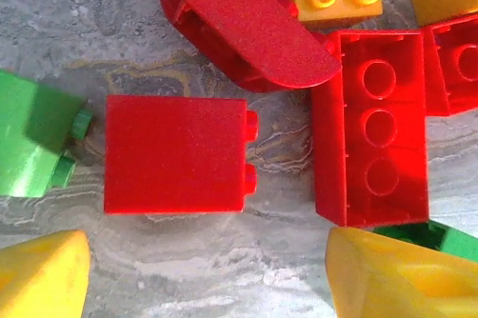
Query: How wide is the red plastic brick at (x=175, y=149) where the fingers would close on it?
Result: 1.5 inches
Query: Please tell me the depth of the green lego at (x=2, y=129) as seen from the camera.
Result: 3.8 inches
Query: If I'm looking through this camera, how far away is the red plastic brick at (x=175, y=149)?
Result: 4.0 inches
